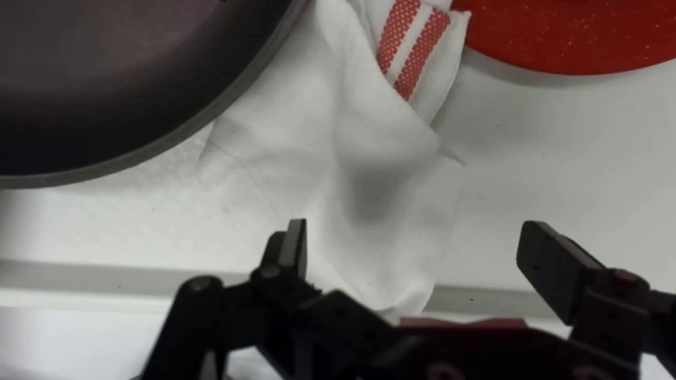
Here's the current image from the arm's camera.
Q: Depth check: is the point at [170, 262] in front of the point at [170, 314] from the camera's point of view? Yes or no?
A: no
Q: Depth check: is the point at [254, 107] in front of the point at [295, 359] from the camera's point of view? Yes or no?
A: no
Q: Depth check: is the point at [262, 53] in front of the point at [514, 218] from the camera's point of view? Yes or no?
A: yes
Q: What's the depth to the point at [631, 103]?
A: 22.2 cm
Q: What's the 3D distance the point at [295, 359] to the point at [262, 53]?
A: 12.1 cm
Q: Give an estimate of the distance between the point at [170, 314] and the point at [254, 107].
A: 14.4 cm
